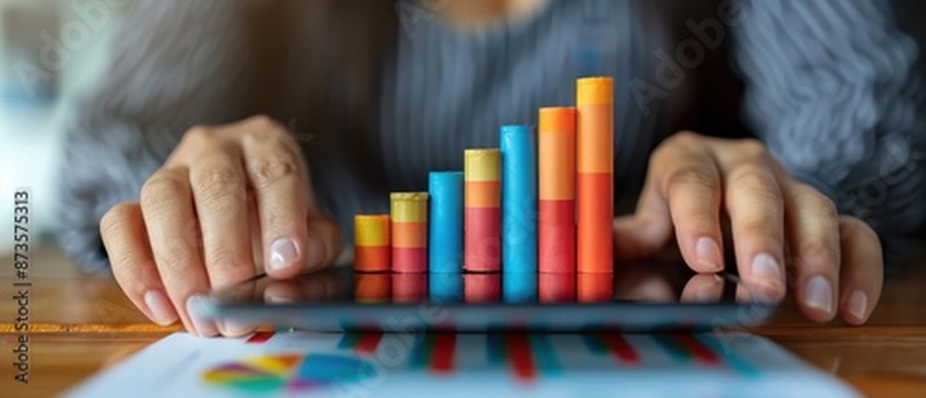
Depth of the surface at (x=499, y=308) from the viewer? 20.6 inches
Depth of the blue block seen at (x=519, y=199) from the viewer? 24.1 inches
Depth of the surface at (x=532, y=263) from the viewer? 23.9 inches
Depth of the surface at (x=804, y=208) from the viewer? 25.5 inches
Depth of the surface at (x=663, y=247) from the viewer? 28.3 inches
